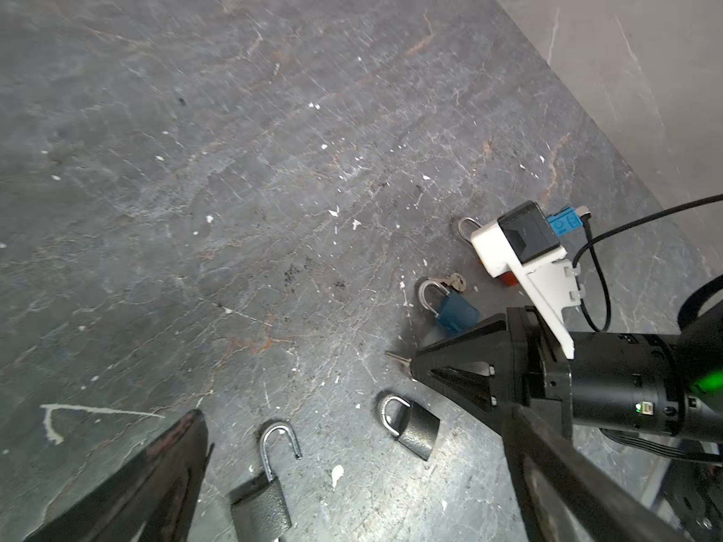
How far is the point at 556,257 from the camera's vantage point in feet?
0.600

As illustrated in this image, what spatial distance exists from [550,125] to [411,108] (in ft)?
0.807

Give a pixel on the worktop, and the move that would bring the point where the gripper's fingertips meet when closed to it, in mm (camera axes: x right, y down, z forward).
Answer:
(161,211), offset (-165, -93, 153)

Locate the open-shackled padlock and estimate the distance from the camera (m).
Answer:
(261, 499), 0.201 m

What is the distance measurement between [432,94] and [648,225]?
38.1 centimetres

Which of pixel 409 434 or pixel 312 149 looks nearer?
pixel 409 434

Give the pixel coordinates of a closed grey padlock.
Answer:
(414, 432)

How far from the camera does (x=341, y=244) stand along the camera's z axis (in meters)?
0.292

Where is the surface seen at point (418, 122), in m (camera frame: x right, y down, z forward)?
(0.073, -0.178, 0.379)

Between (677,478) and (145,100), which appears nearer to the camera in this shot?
(145,100)

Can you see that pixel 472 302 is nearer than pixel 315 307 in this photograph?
No

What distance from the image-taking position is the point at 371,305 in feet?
0.922

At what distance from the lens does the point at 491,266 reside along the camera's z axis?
0.200 meters

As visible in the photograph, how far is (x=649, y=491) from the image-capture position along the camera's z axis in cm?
30.9

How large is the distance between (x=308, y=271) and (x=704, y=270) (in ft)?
1.997

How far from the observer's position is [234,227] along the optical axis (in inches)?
10.39

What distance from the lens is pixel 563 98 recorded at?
0.509 meters

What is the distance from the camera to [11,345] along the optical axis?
19.5 cm

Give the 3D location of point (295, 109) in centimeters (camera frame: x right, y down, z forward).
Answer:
(-7.3, -16.6, 32.5)

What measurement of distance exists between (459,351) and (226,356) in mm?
175
